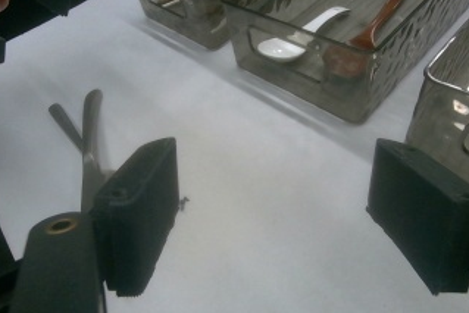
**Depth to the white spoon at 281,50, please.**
31.2 cm

